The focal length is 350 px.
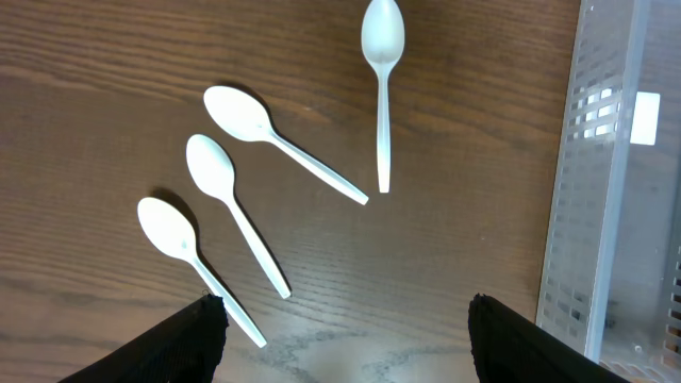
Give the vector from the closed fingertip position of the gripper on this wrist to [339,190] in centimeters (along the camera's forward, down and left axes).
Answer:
(21.6, -3.5, 0.2)

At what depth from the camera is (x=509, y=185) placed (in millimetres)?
305

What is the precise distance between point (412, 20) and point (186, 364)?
31.3 cm

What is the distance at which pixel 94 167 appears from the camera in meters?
0.319

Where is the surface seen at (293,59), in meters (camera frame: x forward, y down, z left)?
(0.311, -0.120, 0.045)

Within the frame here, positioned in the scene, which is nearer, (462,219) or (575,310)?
(575,310)

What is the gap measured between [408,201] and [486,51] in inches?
5.91

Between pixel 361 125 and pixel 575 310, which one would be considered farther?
pixel 361 125

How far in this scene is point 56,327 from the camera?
1.058 ft

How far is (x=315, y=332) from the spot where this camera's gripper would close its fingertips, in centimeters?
23.9

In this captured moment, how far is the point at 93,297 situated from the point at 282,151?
0.225m

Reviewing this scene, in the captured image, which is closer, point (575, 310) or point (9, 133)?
point (575, 310)

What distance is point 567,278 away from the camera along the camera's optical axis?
10.37 inches

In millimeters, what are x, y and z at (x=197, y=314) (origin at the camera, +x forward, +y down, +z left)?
(85, 30, 36)

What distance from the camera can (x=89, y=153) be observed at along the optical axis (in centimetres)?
31.9

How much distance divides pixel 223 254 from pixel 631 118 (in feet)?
1.067

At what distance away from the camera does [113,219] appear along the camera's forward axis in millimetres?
319

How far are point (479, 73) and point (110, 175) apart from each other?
1.144 ft

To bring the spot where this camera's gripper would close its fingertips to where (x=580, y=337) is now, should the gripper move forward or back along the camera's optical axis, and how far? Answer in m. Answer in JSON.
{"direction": "forward", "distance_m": 0.135}

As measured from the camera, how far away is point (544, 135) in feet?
0.996

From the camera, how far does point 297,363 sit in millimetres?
314

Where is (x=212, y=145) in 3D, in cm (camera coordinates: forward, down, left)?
(31.1, -4.2, 11.8)

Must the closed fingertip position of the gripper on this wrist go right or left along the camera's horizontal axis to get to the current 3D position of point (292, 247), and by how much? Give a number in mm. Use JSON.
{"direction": "left", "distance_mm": 45}

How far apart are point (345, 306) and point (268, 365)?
0.089 meters

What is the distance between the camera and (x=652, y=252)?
300mm
